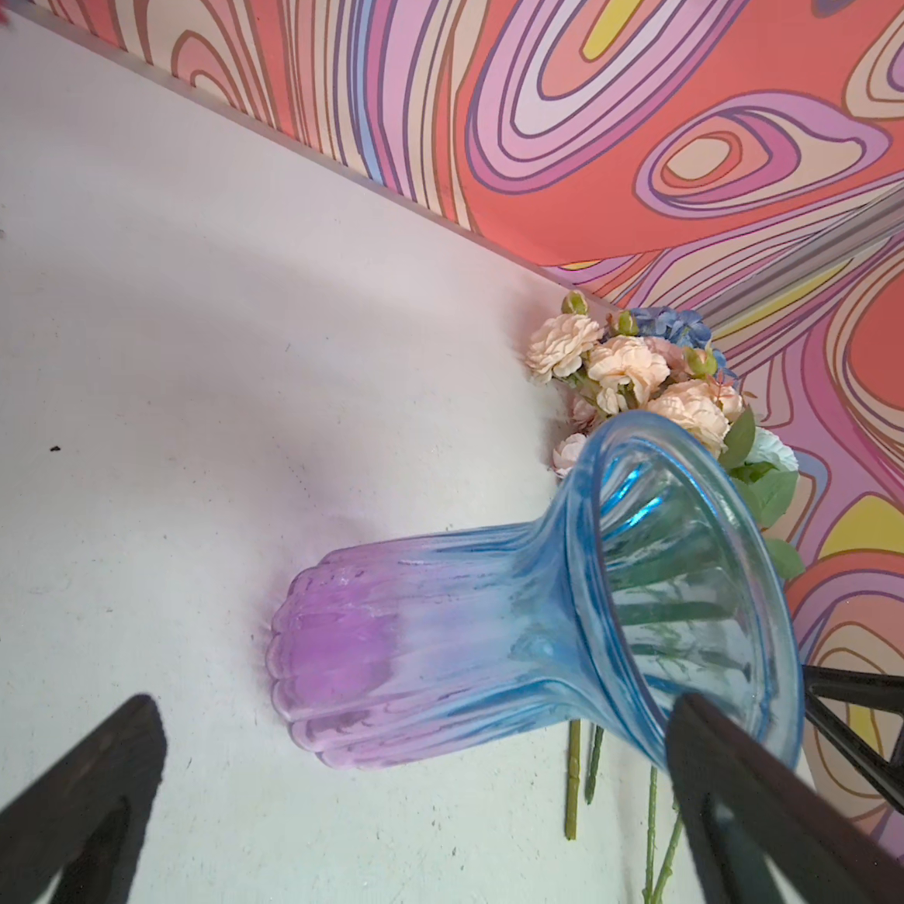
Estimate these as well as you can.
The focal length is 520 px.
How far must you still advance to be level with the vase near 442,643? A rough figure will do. Around 7 centimetres
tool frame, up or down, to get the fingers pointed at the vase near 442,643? Down
